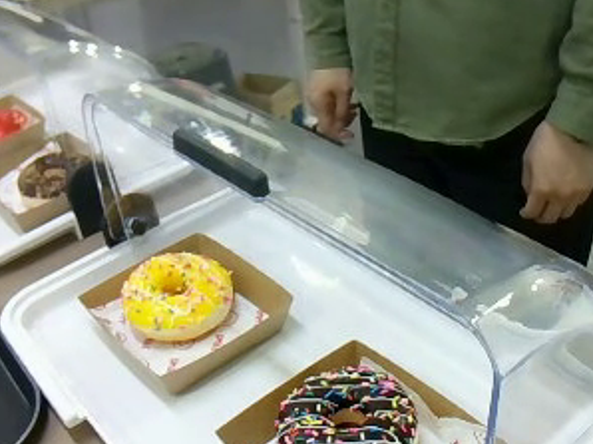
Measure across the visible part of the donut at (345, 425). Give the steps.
Physical span ≈ 9.0 cm
Edges: (277, 429), (416, 429)
Span in pixels = 416 − 277 = 139 px
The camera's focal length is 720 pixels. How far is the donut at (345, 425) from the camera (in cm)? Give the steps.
Depth = focal length × physical span ÷ span in pixels = 720 × 9.0 ÷ 139 = 46.6 cm
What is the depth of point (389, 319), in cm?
58.6
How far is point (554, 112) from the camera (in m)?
0.728
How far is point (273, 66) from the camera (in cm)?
304.1
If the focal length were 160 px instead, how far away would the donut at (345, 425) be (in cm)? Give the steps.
Depth = focal length × physical span ÷ span in pixels = 160 × 9.0 ÷ 139 = 10.4 cm
